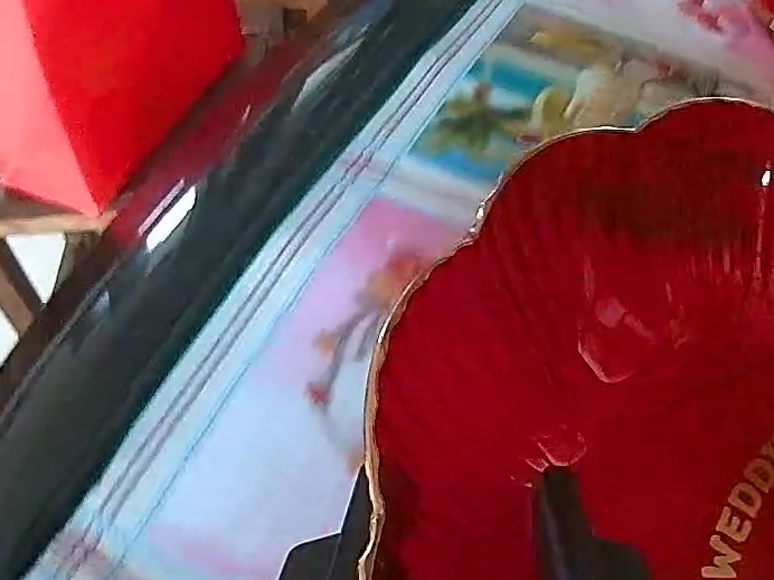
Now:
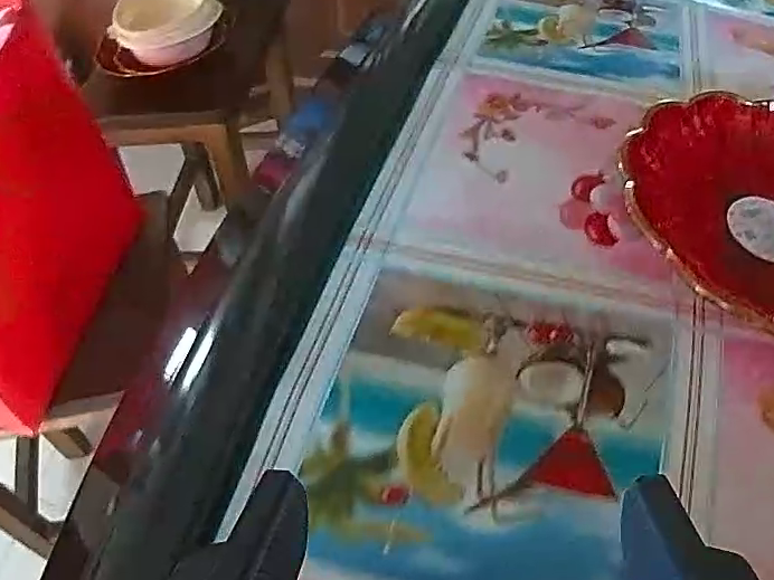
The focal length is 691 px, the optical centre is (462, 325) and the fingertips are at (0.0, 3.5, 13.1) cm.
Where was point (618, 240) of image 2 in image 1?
[726, 32]
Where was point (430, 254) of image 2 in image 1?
[564, 5]
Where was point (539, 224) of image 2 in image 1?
[659, 9]
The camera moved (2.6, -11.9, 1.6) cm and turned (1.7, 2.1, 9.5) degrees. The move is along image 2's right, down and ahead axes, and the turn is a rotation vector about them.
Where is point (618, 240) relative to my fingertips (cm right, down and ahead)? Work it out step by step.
Same point in image 1: (726, 32)
Lens distortion: too large to triangulate
Estimated depth ≈ 30.0 cm
Right of the camera ≈ 6.9 cm
Down from the camera ≈ -3.8 cm
Offset = (right, down, depth) − fingertips = (6.9, -3.8, 30.0) − (0.0, 3.5, 13.1) = (6.9, -7.3, 16.9) cm
Between the fingers? no
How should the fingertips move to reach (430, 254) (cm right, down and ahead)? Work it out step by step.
Same point in image 1: (564, 5)
Lens distortion: too large to triangulate
Estimated depth ≈ 29.2 cm
Right of the camera = (x − centre x) × depth ÷ focal length = (430 − 462) × 29.2 ÷ 691 = -1.4 cm
Down from the camera = (y − centre y) × depth ÷ focal length = (254 − 325) × 29.2 ÷ 691 = -3.0 cm
Offset = (right, down, depth) − fingertips = (-1.4, -3.0, 29.2) − (0.0, 3.5, 13.1) = (-1.4, -6.5, 16.1) cm
Between the fingers? no
